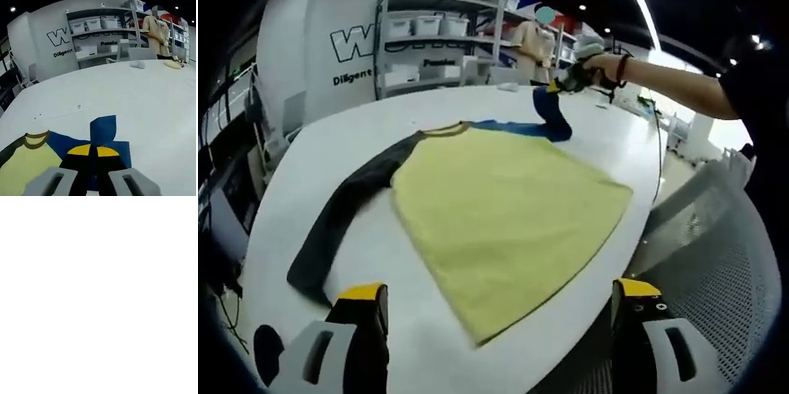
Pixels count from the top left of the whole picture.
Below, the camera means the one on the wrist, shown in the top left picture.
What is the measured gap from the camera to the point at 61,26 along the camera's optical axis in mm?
1752

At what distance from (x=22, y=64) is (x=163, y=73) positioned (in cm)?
267.6

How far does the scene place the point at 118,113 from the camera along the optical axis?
329 millimetres

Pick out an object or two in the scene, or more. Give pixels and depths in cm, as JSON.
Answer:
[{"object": "white table", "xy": [156, 102], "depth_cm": 33.6}]

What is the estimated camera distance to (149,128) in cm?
24.9

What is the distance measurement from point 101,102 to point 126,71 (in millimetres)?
400

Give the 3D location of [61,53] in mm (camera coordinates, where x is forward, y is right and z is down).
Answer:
(2109, -927, -1193)

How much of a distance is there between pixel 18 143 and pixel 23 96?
0.587 m

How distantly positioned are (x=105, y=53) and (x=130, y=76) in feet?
5.048

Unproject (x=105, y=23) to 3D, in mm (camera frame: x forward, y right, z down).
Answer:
(1481, 198, -1552)

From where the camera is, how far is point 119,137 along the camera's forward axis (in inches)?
9.81

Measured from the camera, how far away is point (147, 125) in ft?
0.856

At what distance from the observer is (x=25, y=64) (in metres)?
1.688

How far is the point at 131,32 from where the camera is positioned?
82.24 inches

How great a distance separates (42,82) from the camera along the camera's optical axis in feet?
2.735

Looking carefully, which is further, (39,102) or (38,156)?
(39,102)

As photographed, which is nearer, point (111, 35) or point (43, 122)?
point (43, 122)

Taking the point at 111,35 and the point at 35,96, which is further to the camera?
the point at 111,35
